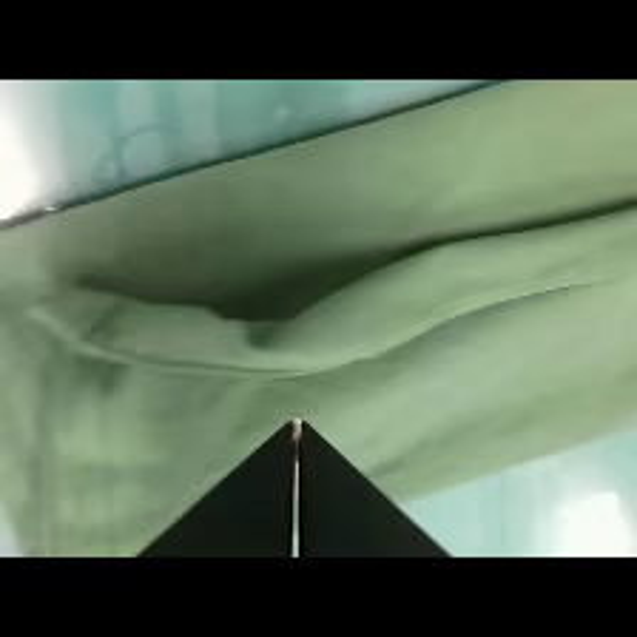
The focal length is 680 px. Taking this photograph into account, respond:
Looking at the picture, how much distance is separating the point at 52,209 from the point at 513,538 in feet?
1.030

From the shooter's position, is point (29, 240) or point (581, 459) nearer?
point (29, 240)

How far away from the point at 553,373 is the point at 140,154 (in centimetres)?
24.4

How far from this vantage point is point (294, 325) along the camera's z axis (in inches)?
12.52

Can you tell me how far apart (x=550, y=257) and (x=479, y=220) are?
0.045m

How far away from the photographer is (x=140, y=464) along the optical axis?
323 millimetres

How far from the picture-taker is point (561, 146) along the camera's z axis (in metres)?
0.330

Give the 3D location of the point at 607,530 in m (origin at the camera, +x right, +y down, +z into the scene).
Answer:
(0.193, 0.125, 0.426)

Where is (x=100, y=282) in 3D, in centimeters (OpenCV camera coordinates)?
(-8.4, -2.0, 29.3)

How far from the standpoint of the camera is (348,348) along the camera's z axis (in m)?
0.329

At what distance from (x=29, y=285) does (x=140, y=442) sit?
8.8 centimetres

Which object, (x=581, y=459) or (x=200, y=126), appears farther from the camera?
(x=581, y=459)

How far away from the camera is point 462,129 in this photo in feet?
1.030

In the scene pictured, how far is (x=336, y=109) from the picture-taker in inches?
11.72

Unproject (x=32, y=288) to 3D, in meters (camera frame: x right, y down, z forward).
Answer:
(-0.110, -0.017, 0.285)

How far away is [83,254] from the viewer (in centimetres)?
28.7

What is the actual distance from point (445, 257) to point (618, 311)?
4.49 inches

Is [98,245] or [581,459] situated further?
[581,459]

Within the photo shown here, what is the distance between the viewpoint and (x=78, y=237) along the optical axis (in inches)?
11.18

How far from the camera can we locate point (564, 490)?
405mm

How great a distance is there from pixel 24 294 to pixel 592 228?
0.274 m
